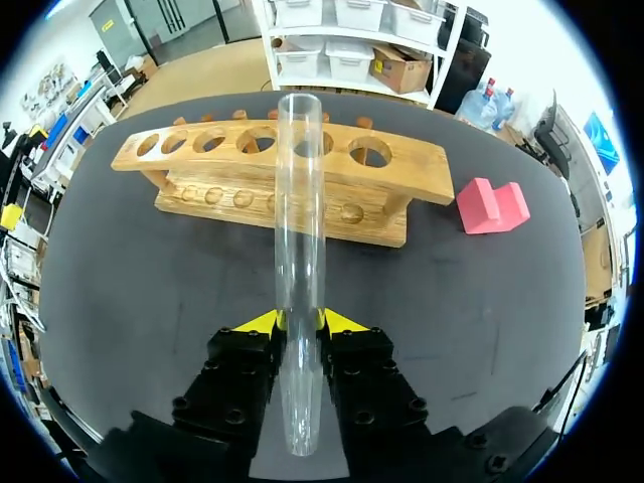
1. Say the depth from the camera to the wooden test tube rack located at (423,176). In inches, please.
About 3.5 inches.
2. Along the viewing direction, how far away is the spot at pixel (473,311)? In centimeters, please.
About 14.0 centimeters.
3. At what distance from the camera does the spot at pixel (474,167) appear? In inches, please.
About 7.6 inches.
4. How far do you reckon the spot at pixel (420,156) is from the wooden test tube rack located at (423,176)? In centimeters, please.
About 1.3 centimeters.
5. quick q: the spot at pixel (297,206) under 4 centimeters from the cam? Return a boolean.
False
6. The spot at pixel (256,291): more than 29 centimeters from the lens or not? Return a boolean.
False
